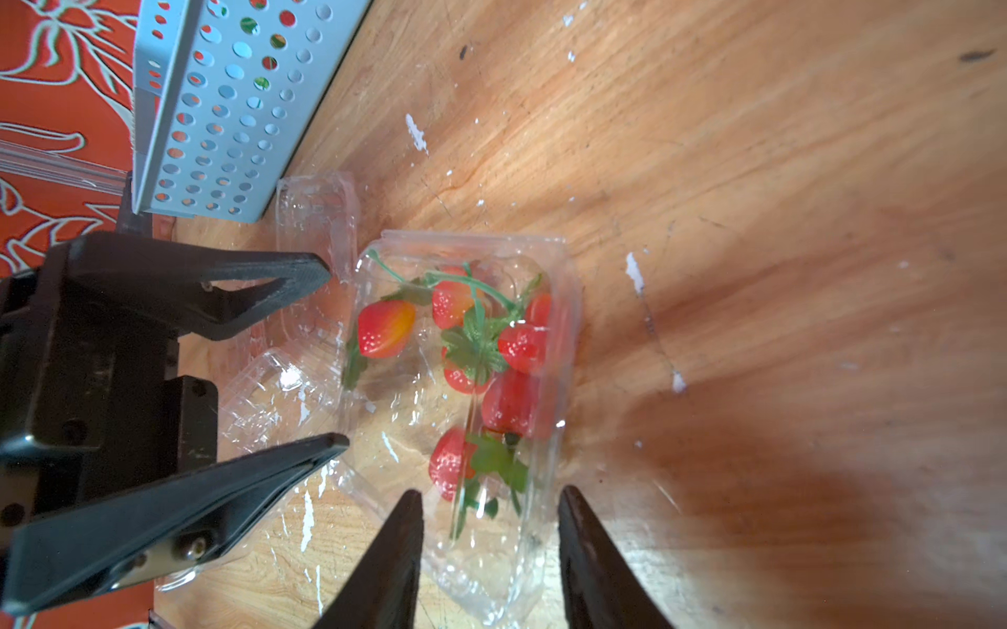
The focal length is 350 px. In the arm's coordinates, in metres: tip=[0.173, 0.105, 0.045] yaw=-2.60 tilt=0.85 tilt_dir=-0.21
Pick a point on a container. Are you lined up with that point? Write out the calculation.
Container: at (421, 359)
Spot straight below the gripper: (553, 477)
Offset right in the picture: about -0.066 m
Offset up in the picture: about 0.034 m
Picture right, in the arm's axes = (cos(yaw), sin(yaw)) = (cos(-2.60), sin(-2.60)) = (-0.857, -0.516)
Picture up, in the arm's axes = (-sin(yaw), cos(yaw)) = (0.516, -0.857)
Move = offset right * picture right + offset up * picture up = -0.066 * (-0.857, -0.516) + 0.034 * (0.516, -0.857) = (0.074, 0.005) m
New position = tip + move = (0.173, 0.105) + (0.074, 0.005) = (0.247, 0.110) m
Length of the move = sqrt(0.074^2 + 0.005^2) = 0.074 m
Lined up (within 0.02 m)? 0.074 >= 0.02, so no
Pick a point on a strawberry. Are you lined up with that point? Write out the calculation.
Strawberry: at (446, 477)
Spot straight below the gripper: (553, 477)
Offset right in the picture: about -0.039 m
Offset up in the picture: about -0.006 m
Picture right, in the arm's axes = (cos(yaw), sin(yaw)) = (cos(-2.60), sin(-2.60)) = (-0.857, -0.516)
Picture up, in the arm's axes = (-sin(yaw), cos(yaw)) = (0.516, -0.857)
Move = offset right * picture right + offset up * picture up = -0.039 * (-0.857, -0.516) + (-0.006) * (0.516, -0.857) = (0.030, 0.025) m
New position = tip + move = (0.173, 0.105) + (0.030, 0.025) = (0.203, 0.130) m
Length of the move = sqrt(0.030^2 + 0.025^2) = 0.039 m
Lined up (within 0.02 m)? 0.039 >= 0.02, so no
